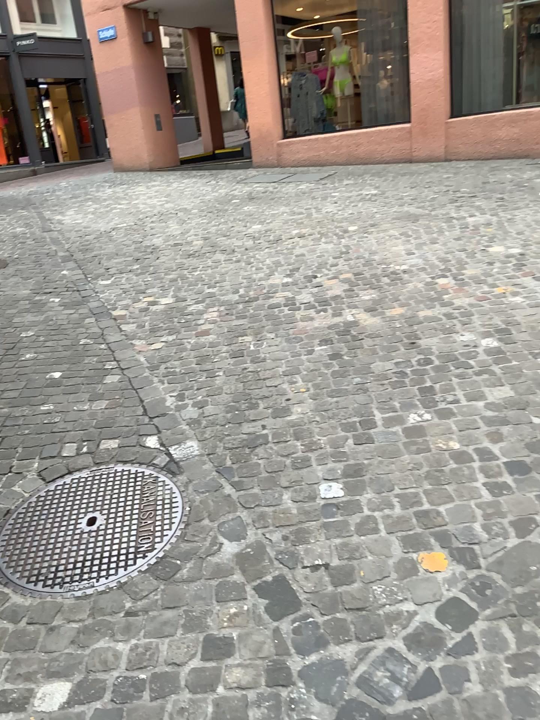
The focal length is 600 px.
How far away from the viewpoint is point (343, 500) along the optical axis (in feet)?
7.21

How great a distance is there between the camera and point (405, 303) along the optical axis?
383 cm

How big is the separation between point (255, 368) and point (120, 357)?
0.89 metres

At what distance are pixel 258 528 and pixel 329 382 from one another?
105cm

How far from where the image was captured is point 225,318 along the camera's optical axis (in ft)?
13.1

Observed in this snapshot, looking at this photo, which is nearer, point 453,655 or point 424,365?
point 453,655

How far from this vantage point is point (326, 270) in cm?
462

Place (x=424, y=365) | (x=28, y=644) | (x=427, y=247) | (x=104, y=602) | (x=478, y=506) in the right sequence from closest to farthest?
(x=28, y=644) → (x=104, y=602) → (x=478, y=506) → (x=424, y=365) → (x=427, y=247)

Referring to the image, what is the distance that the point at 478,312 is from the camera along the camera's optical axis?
3.56 metres

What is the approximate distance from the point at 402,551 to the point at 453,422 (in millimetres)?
790

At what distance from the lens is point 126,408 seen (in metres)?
3.02

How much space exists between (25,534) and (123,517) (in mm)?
363

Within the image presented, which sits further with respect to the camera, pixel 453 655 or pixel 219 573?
pixel 219 573

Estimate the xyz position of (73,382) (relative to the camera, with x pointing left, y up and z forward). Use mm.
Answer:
(1087, -169, 3316)

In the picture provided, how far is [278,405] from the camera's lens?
9.38ft

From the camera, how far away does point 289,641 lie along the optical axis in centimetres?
170

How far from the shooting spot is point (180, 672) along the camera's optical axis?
1.63 meters

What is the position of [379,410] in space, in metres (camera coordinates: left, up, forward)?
(-0.50, -0.27, 2.71)

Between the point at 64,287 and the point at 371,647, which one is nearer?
the point at 371,647

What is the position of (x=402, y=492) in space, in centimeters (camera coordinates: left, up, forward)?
(-49, -52, 220)

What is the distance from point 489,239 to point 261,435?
3.12 m

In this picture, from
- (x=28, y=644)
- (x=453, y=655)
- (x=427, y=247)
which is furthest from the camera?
(x=427, y=247)

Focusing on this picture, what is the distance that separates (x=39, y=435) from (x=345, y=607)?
173 cm
